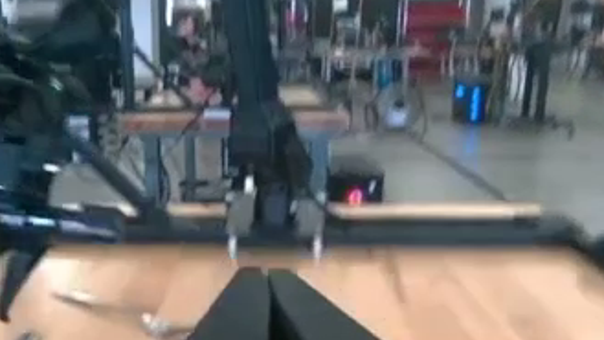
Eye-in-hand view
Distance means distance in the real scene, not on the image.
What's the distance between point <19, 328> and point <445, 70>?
4.404m
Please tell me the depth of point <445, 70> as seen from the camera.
4.662m
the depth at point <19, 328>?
0.555m
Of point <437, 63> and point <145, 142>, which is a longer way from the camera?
Point <437, 63>
